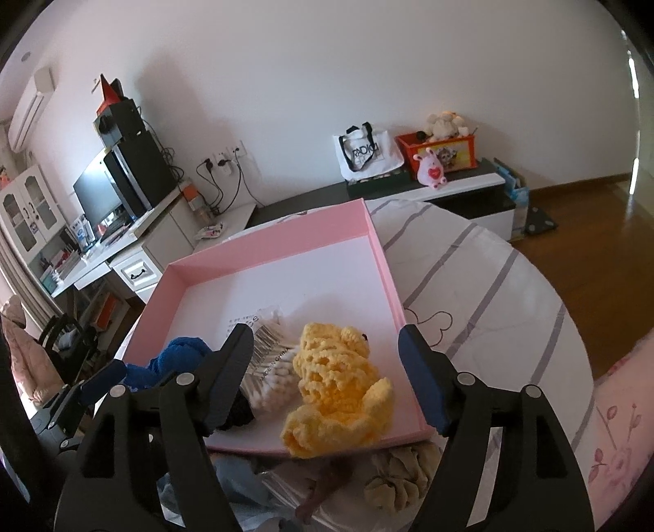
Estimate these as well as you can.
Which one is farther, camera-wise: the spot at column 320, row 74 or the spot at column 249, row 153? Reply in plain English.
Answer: When the spot at column 320, row 74 and the spot at column 249, row 153 are compared by camera distance, the farther is the spot at column 249, row 153.
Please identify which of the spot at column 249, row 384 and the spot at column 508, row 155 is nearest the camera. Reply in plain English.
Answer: Between the spot at column 249, row 384 and the spot at column 508, row 155, the one more in the foreground is the spot at column 249, row 384.
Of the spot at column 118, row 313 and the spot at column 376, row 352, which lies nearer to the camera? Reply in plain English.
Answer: In the comparison between the spot at column 118, row 313 and the spot at column 376, row 352, the closer to the camera is the spot at column 376, row 352.
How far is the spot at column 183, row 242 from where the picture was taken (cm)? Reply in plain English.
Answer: Judging by eye, the spot at column 183, row 242 is 112.2 centimeters from the camera.
